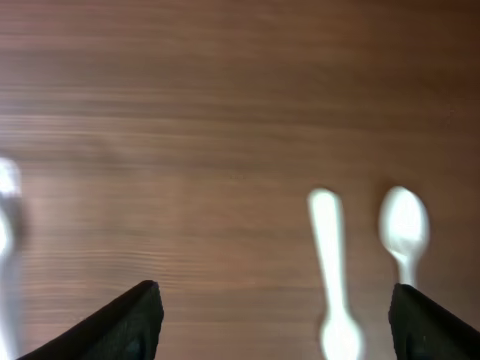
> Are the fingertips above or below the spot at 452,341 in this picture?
above
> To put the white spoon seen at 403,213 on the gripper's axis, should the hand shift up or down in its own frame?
down
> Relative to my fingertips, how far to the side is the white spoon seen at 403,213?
11.3 centimeters right
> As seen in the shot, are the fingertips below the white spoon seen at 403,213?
yes
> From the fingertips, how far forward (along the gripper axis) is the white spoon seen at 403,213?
17.9 centimeters
